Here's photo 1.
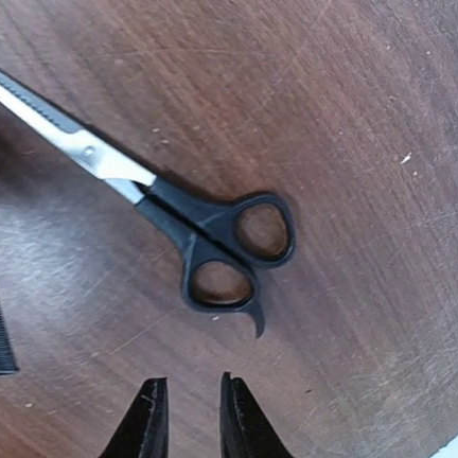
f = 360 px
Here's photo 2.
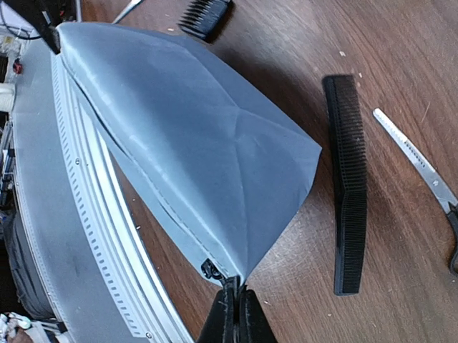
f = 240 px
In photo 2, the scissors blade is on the right.
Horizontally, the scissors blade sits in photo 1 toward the left.
